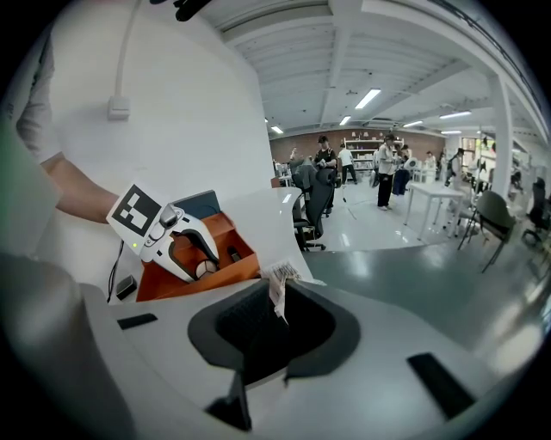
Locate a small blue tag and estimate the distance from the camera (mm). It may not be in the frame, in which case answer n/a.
n/a
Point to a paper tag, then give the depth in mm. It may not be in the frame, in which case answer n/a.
(281, 284), 195 mm
